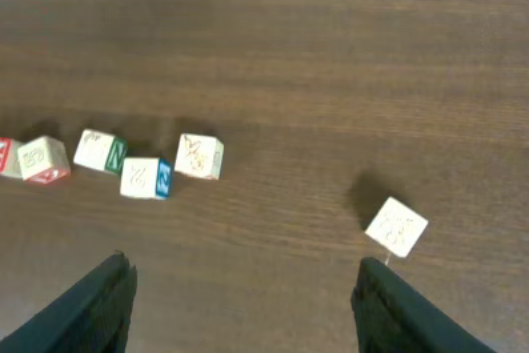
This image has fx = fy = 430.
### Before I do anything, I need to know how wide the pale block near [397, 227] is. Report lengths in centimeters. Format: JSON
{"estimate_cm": 3.1}

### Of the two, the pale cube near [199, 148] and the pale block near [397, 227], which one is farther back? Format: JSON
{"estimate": "pale cube"}

